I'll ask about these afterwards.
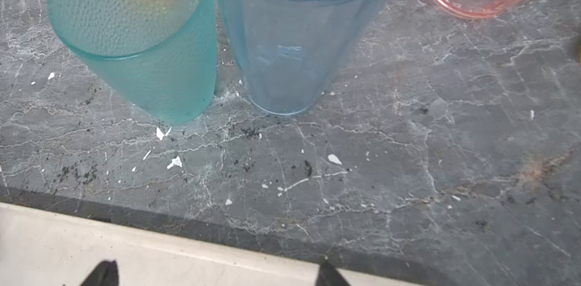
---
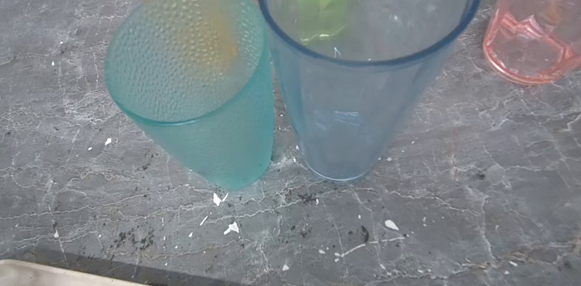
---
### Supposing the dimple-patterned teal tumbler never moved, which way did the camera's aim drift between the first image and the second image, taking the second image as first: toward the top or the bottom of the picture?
the bottom

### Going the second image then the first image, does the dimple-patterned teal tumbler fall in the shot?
no

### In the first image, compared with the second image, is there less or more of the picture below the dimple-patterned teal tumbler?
more

